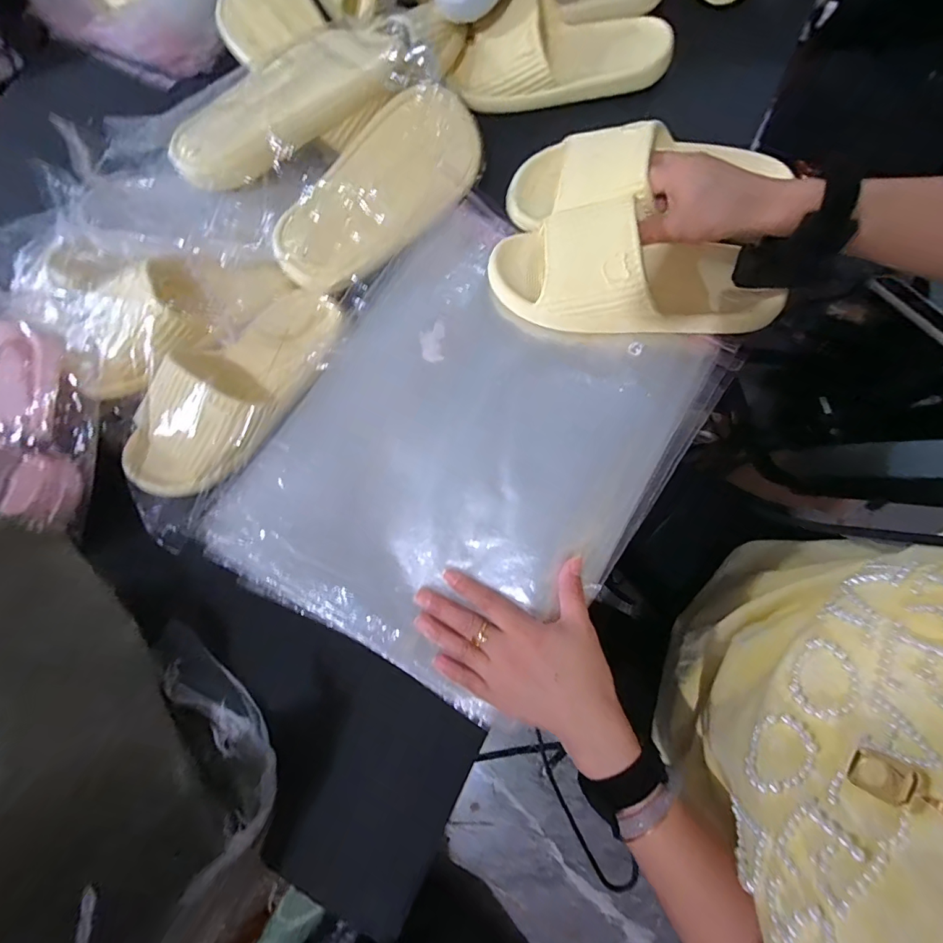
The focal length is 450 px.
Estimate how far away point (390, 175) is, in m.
0.412
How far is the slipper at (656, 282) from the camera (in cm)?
39.3
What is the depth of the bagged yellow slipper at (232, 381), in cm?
40.4
